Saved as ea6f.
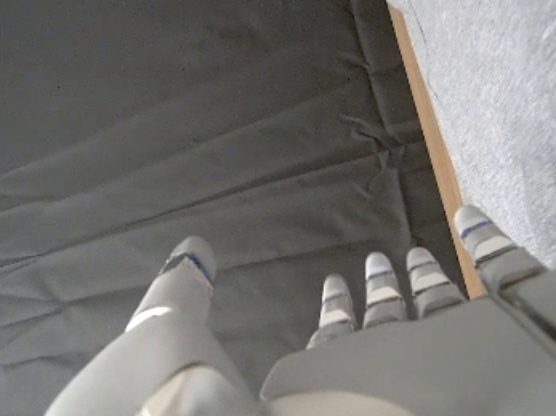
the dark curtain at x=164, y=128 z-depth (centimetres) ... 58.1
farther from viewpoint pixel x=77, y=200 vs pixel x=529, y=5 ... pixel x=77, y=200
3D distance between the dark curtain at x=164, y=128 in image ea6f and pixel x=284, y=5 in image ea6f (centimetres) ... 25.4
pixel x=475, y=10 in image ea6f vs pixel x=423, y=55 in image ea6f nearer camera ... pixel x=475, y=10 in image ea6f
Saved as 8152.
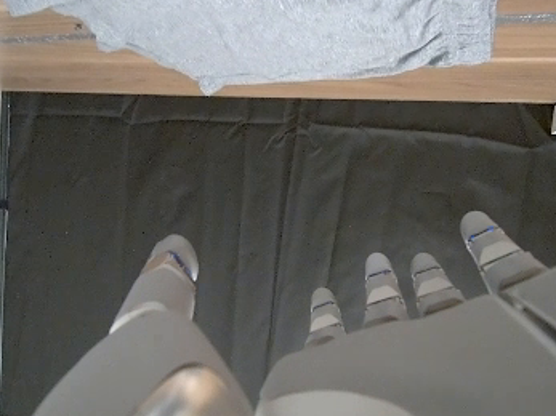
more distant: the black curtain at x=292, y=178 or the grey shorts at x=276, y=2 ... black curtain
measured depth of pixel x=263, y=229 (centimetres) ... 70.7
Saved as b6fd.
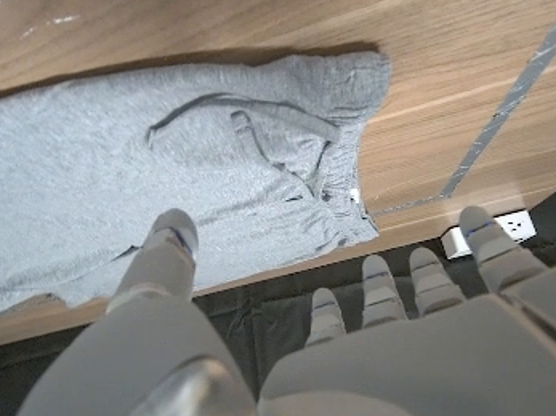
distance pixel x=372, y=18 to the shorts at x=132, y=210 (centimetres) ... 25.4
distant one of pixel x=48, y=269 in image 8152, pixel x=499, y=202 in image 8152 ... pixel x=48, y=269 in image 8152
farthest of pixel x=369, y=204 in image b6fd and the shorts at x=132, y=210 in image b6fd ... pixel x=369, y=204 in image b6fd
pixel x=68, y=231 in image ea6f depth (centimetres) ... 59.2
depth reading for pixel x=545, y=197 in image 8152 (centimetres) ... 57.8
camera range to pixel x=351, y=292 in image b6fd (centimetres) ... 72.9
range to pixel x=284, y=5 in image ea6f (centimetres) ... 56.8
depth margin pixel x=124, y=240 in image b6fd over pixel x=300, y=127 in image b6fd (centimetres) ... 15.6
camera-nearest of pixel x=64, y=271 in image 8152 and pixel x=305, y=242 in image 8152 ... pixel x=305, y=242 in image 8152
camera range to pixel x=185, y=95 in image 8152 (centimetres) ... 78.0
